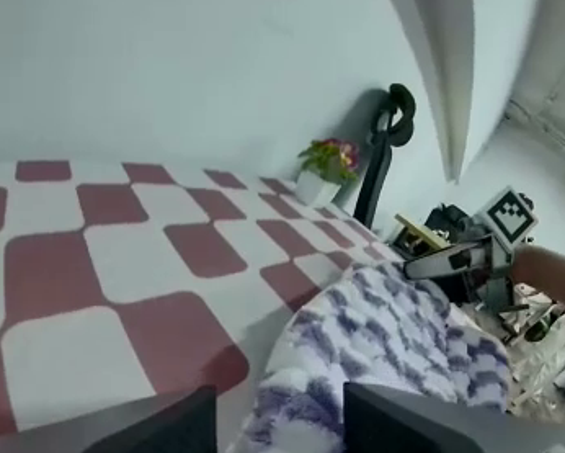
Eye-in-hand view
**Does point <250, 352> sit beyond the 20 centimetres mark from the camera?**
nope

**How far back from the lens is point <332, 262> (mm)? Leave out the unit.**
349

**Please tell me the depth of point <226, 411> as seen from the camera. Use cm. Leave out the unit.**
11.5

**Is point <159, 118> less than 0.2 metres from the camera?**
nope

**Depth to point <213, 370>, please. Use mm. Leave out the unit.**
135

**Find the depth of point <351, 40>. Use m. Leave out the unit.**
0.530

